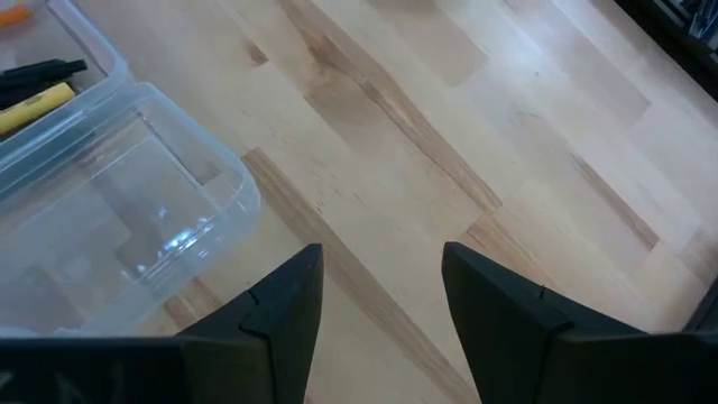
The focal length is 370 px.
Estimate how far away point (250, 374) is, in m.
0.050
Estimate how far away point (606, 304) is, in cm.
24.2
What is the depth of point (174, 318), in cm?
19.7
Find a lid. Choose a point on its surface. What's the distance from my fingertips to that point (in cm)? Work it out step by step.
Where the fingertips would meet: pixel (393, 263), depth ≈ 10.9 cm
Lid: pixel (130, 195), depth ≈ 20.9 cm
Ahead = object depth - fingertip depth = 20.9 - 10.9 = 10.0 cm
Right of the fingertips ≈ -14.2 cm
Down from the fingertips ≈ -2.2 cm
Distance = sqrt(ahead^2 + right^2 + down^2) = sqrt(10.0^2 + (-14.2)^2 + (-2.2)^2) = 17.5 cm
